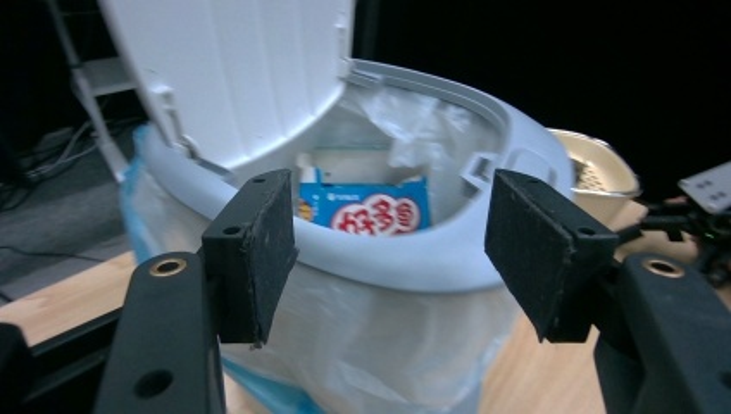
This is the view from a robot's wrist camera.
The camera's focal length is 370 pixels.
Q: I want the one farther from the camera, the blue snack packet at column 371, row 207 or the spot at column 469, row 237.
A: The blue snack packet at column 371, row 207.
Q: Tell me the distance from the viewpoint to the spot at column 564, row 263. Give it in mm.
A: 74 mm.
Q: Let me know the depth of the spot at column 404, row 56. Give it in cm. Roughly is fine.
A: 162 cm.
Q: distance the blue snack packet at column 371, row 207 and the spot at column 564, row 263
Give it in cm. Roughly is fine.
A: 23 cm.
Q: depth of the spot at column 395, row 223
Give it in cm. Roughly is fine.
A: 29 cm.
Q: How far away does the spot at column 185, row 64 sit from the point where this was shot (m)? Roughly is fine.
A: 0.16 m.
